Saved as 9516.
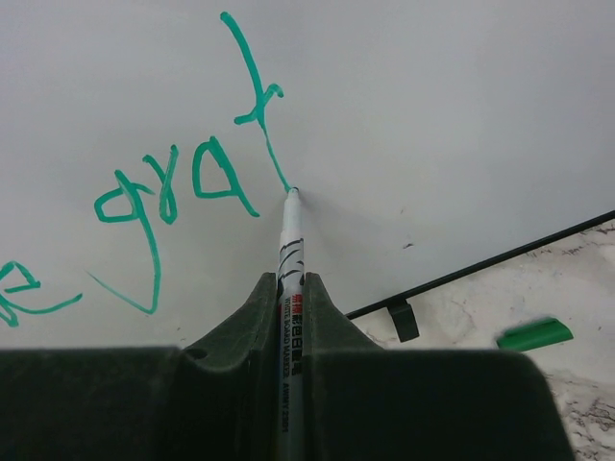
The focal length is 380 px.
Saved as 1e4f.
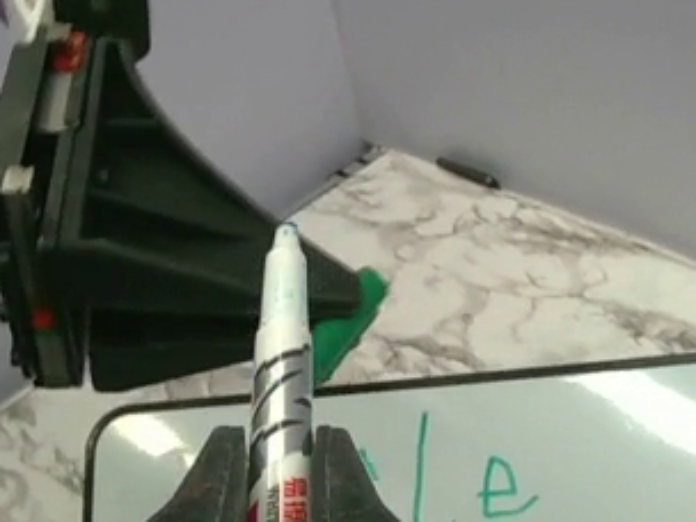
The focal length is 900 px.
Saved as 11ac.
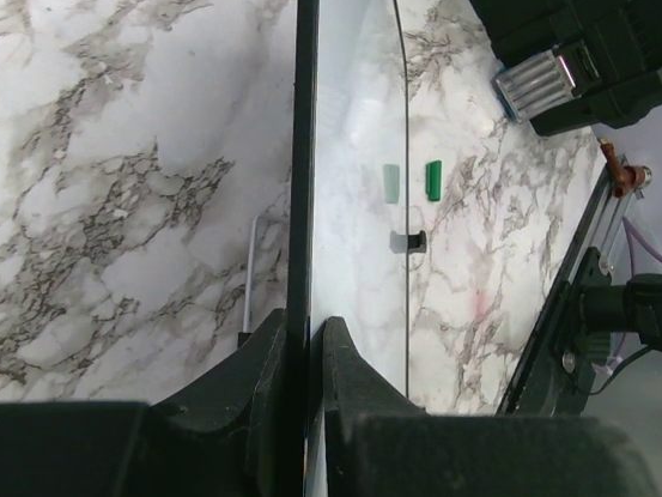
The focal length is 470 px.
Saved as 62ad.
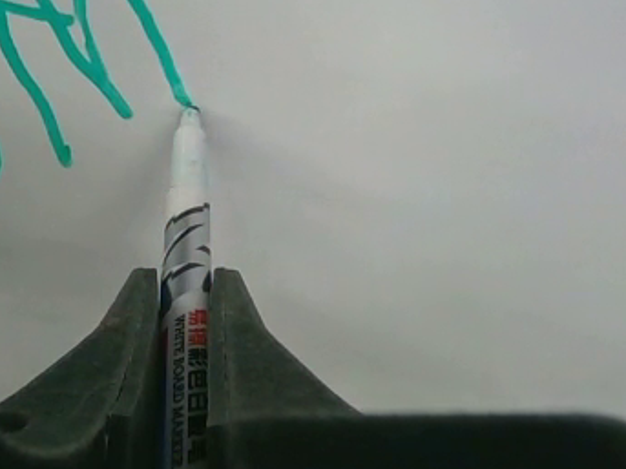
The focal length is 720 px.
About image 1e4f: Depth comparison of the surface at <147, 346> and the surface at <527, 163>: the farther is the surface at <527, 163>.
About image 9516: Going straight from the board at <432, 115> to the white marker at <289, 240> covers 8.5 cm.
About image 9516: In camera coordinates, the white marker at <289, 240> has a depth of 15.3 cm.
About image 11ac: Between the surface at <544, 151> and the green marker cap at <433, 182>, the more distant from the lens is the surface at <544, 151>.
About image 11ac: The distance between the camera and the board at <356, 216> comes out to 19.0 cm.
